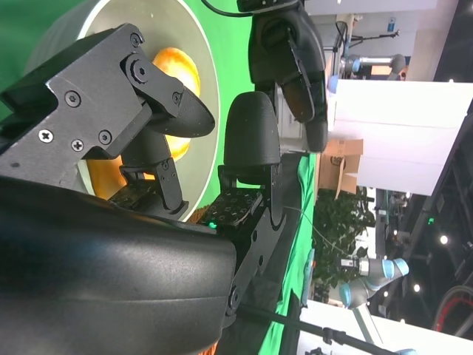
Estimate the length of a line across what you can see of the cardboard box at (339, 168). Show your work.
Actual size ≈ 47.2 cm
Edge pixels: (337, 196), (342, 139)
Size in the image = √((342 − 337)² + (196 − 139)²) = 57 px
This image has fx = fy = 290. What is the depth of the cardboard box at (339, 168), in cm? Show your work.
Depth = focal length × actual size / size in the image = 290 × 47.2 / 57 = 240.1 cm
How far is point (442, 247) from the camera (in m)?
5.046
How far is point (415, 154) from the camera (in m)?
2.294
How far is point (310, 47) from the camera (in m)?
0.310
